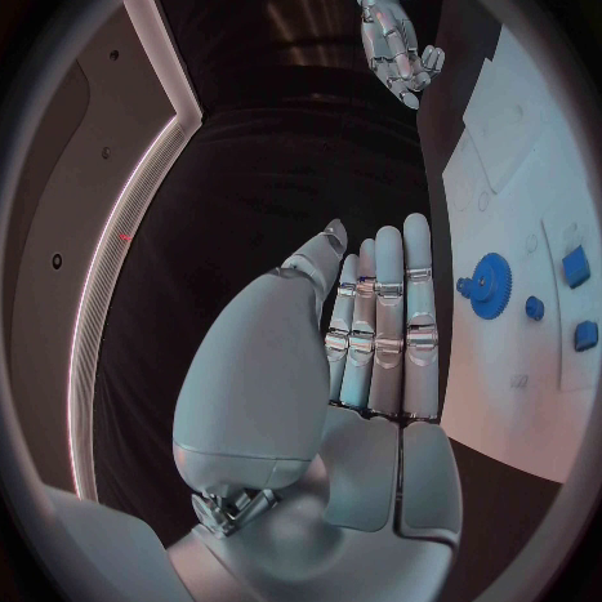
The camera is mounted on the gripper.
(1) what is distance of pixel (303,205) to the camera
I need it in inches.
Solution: ~28in.
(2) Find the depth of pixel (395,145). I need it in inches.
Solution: ~29in.
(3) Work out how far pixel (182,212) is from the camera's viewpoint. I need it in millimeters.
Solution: ~822mm.
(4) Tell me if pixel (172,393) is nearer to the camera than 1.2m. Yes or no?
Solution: Yes.
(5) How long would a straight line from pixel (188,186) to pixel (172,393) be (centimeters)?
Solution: ~93cm.
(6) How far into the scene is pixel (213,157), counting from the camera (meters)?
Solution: ~0.88m.
